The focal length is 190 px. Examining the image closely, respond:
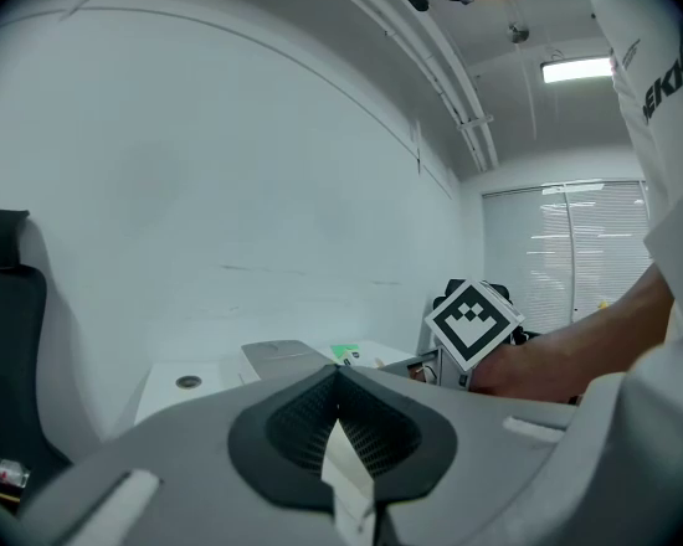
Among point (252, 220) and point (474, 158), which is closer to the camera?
point (252, 220)

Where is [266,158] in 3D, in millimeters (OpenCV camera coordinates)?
(-280, -433, 612)

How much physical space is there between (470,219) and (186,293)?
9.613 ft

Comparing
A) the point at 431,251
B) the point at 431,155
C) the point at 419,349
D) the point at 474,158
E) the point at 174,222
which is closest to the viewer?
the point at 174,222

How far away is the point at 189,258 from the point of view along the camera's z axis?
0.464 m

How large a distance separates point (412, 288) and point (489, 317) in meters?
1.218

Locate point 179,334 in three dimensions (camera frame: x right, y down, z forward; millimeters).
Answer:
(-482, 183, 438)

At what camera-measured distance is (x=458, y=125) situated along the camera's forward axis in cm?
148.0

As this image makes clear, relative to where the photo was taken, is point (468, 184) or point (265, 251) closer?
point (265, 251)

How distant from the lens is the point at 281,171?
0.654 metres

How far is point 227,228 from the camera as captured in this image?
0.540 meters

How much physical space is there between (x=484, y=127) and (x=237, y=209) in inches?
96.59

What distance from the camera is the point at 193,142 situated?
435 mm

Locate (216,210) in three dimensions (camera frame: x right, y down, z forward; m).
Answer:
(-0.394, -0.200, 0.512)

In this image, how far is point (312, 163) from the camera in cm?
74.4

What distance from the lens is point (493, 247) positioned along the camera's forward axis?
2022mm

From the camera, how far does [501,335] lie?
12.9 cm

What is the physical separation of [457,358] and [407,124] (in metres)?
1.963

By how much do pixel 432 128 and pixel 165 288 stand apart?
2830 mm

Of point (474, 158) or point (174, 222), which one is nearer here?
point (174, 222)

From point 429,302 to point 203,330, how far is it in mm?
1543

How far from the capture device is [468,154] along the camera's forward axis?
2.255 metres

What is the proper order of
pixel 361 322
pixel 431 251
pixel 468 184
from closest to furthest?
1. pixel 361 322
2. pixel 431 251
3. pixel 468 184
